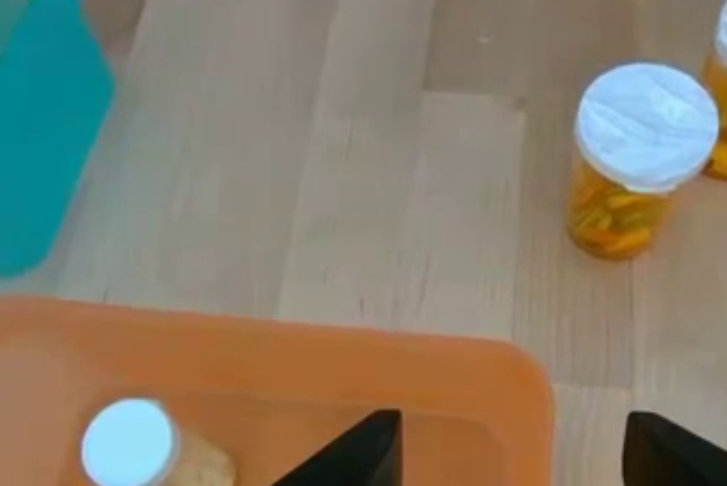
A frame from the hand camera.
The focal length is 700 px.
Would you say the round white cap at (646,113) is wider than 27 mm?
(A) Yes (B) No
A
Identify the direction, left or right, in which the round white cap at (646,113) must move to be horizontally centred in the picture.
(A) left (B) right
A
